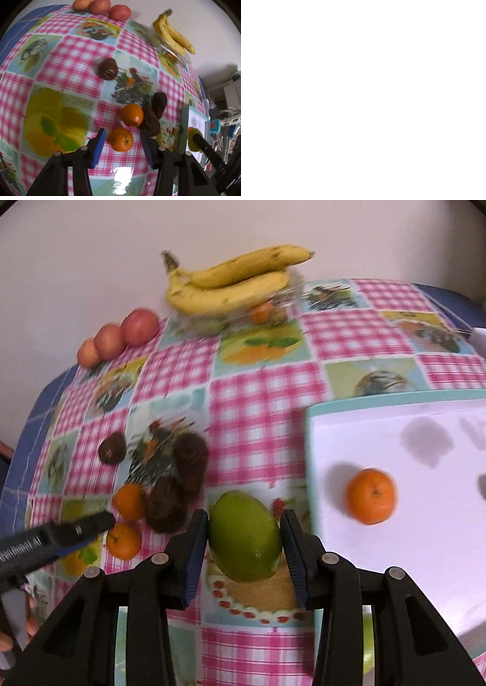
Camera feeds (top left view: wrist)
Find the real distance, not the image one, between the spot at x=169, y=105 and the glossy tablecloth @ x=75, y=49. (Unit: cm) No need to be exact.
24
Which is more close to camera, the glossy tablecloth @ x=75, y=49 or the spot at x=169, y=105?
glossy tablecloth @ x=75, y=49
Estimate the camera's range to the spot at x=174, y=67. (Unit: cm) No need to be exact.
27
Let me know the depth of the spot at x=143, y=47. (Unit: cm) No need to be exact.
21
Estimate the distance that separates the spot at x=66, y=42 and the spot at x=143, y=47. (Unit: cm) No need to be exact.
19
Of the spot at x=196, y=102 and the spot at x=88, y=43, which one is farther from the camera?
spot at x=196, y=102
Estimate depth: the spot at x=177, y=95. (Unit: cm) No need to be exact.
23
